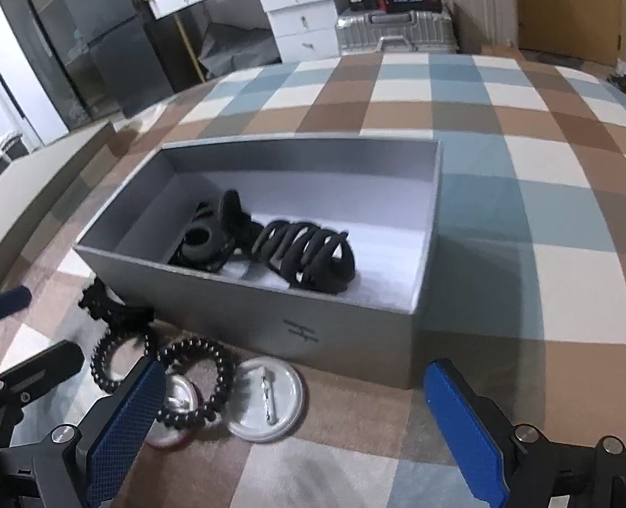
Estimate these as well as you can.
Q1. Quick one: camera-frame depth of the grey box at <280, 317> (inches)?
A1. Looks like 5 in.

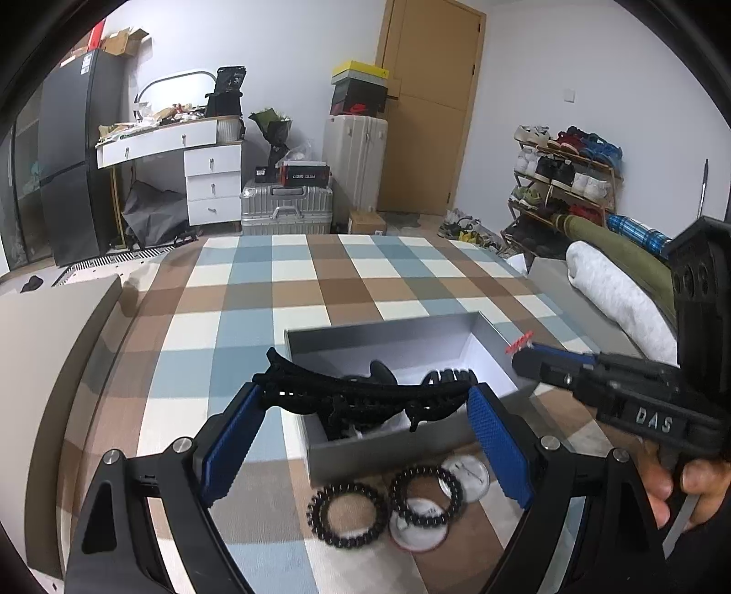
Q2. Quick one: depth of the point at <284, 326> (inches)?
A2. Looks like 12 in.

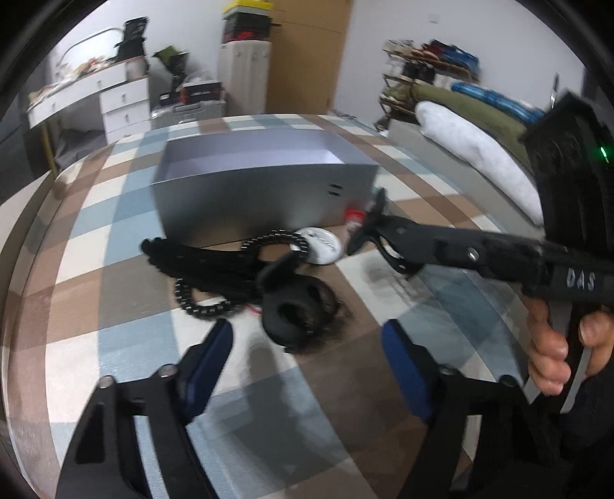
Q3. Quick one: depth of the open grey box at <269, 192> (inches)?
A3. Looks like 6 in.

